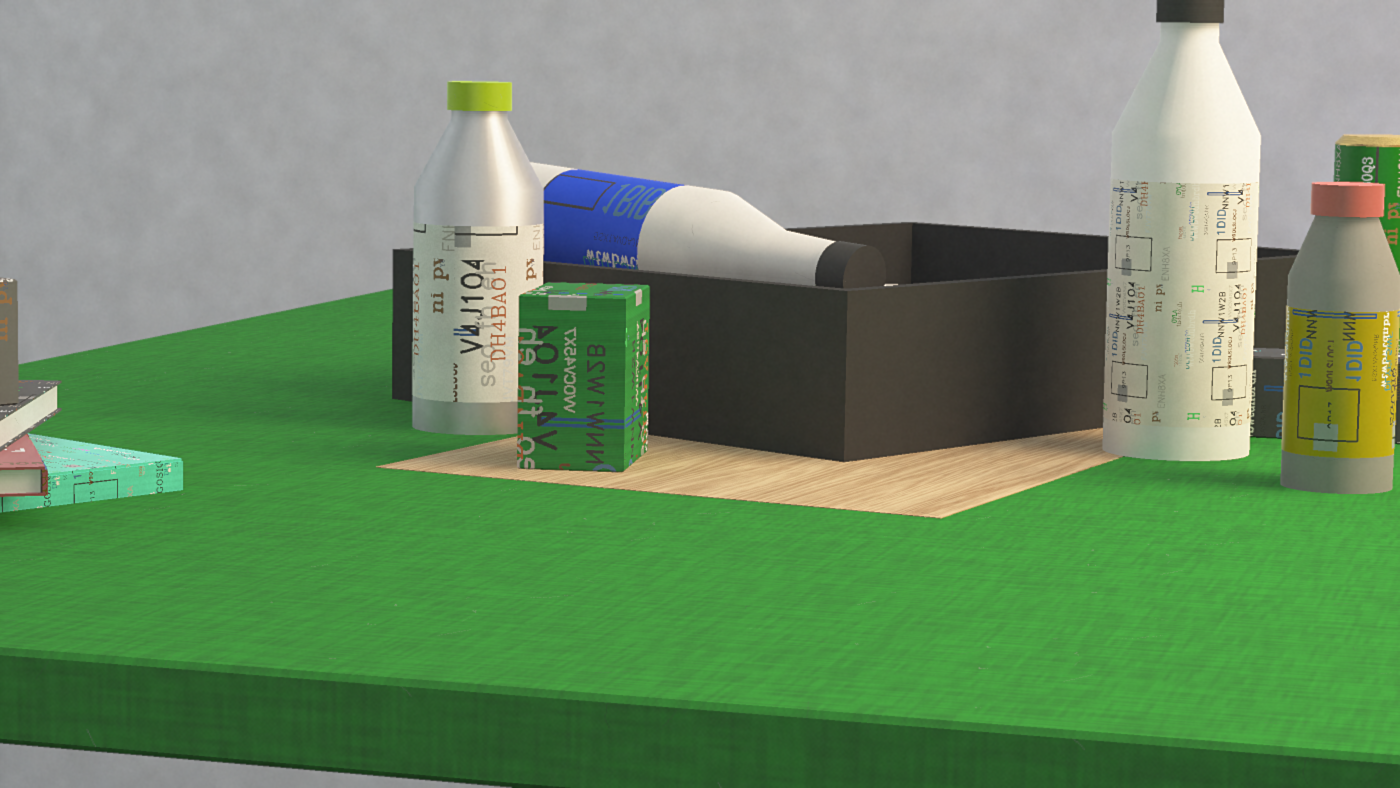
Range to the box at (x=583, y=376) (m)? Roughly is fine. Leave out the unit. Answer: 1.4
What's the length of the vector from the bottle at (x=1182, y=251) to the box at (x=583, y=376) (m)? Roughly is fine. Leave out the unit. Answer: 0.3
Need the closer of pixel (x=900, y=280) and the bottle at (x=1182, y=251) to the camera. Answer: bottle at (x=1182, y=251)
